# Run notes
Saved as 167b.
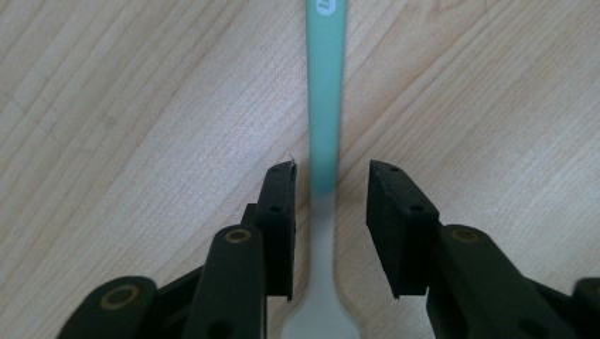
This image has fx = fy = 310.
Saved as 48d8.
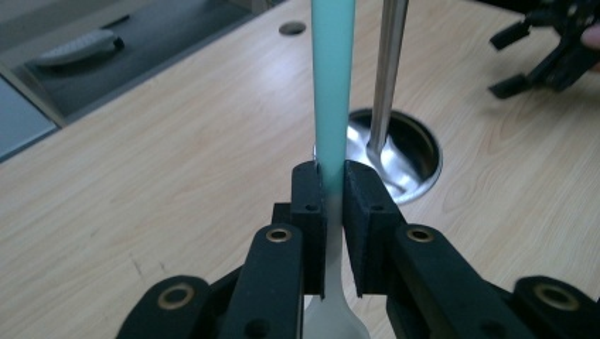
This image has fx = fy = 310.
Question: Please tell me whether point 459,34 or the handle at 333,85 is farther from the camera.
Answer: point 459,34

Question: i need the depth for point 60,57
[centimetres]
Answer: 153.7cm

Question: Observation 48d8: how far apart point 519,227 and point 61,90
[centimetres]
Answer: 195.6cm

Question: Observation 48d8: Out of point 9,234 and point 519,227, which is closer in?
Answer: point 519,227

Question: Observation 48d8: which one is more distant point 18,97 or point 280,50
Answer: point 18,97

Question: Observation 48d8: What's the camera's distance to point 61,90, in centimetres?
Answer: 155.0cm

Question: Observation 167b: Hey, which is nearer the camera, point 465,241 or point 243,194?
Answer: point 465,241

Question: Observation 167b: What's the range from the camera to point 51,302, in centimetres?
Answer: 13.2cm

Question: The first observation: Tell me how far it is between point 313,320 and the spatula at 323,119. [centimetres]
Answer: 8.2cm

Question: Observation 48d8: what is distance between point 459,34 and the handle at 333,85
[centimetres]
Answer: 50.6cm

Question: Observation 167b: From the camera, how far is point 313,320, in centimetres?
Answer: 12.6cm

